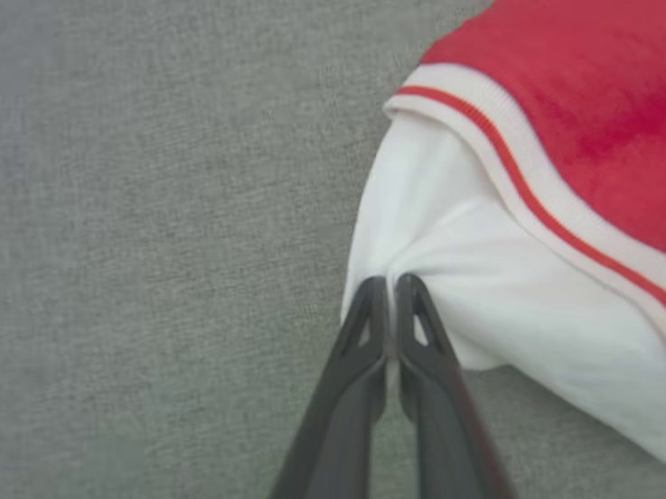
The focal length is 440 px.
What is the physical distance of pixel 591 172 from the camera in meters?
0.119

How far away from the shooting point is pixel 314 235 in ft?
0.451

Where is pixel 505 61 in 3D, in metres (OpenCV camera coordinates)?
(0.047, -0.052, 0.118)

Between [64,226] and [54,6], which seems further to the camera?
[54,6]

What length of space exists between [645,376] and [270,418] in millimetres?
103

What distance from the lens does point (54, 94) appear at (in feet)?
0.544

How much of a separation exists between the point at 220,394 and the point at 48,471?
0.202 ft

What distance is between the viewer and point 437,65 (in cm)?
12.2

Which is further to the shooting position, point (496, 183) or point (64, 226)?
point (64, 226)

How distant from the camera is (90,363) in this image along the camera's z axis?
14.4 centimetres

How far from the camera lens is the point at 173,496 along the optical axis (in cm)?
13.4

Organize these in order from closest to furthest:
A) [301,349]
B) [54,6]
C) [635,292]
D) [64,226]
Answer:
[635,292]
[301,349]
[64,226]
[54,6]

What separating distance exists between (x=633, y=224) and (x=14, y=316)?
0.635ft

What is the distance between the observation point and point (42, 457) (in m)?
0.143

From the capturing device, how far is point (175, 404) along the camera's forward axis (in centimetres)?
13.7

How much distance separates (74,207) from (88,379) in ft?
0.186

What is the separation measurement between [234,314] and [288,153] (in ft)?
0.175

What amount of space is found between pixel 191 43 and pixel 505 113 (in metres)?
0.110

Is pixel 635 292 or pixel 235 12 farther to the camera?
pixel 235 12

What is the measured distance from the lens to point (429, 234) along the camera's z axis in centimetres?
11.8

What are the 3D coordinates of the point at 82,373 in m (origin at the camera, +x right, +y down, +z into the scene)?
(-0.079, 0.039, 0.144)

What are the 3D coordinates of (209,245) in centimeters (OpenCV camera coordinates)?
(-3.9, -0.1, 14.3)

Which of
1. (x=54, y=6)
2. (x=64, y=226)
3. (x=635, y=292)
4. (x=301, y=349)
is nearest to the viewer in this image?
(x=635, y=292)
